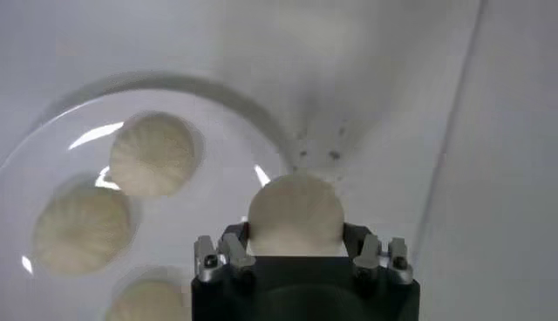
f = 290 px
Please estimate how far pixel column 199, row 44 lies from pixel column 332, row 43. Give it in millimeters.
approximately 171mm

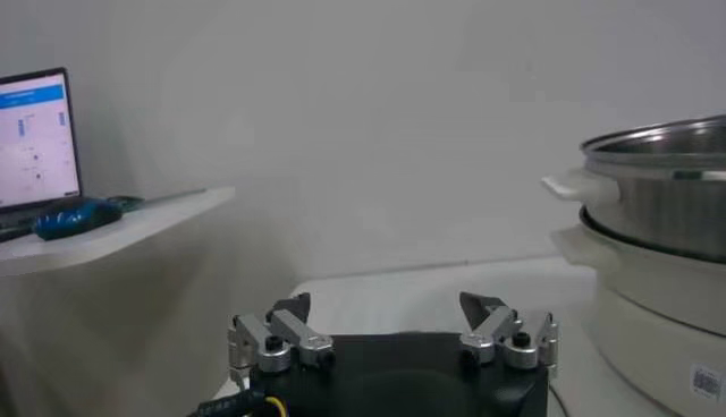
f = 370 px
Please estimate how far pixel column 687, row 386 lies from pixel column 258, row 49. Give it in millimeters.
approximately 717mm

